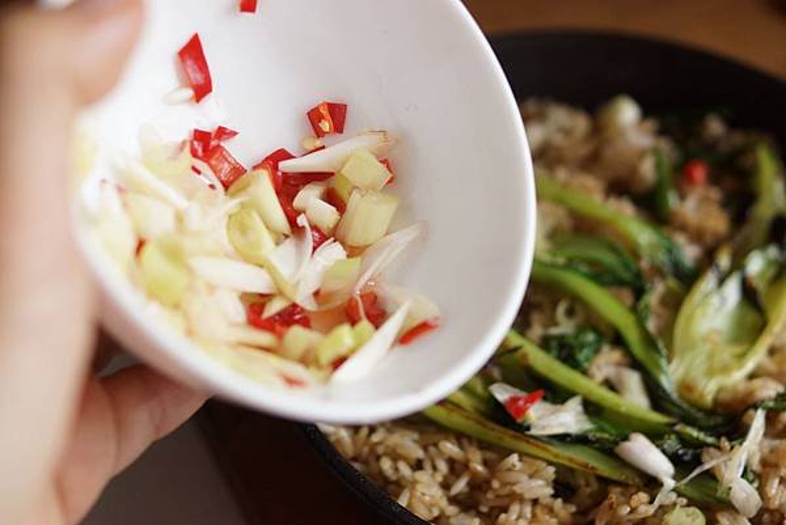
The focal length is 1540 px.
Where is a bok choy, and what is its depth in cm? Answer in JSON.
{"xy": [622, 227], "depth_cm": 53.4}
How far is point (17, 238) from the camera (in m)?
0.32
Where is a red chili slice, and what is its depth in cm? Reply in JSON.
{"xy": [195, 67], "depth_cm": 40.0}
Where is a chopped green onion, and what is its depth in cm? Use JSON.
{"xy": [164, 270], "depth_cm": 35.6}
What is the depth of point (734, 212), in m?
0.57
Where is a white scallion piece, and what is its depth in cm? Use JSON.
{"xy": [339, 153], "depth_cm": 40.5}
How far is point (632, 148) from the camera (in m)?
0.58
